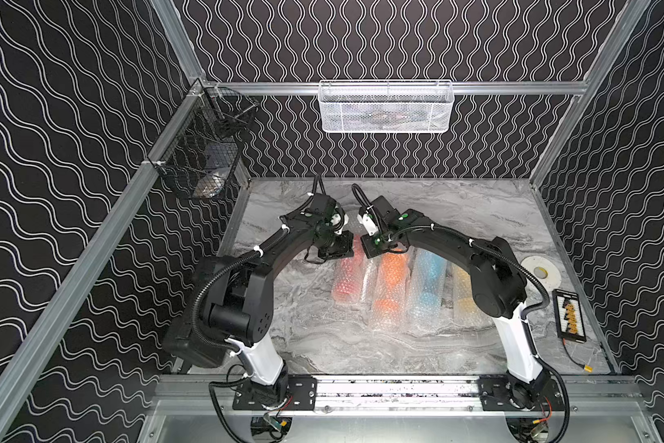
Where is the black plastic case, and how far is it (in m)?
(193, 341), 0.667 m
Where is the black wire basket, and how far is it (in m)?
(197, 155), 0.954 m
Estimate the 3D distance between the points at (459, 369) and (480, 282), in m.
0.390
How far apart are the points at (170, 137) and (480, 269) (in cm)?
80.0
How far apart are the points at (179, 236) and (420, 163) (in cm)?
85.5
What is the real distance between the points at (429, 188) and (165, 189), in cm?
86.6
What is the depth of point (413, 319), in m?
0.874
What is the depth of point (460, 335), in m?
0.854
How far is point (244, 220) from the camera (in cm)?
110.6
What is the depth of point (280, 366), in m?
0.659
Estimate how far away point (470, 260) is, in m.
0.566
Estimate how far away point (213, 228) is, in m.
1.038
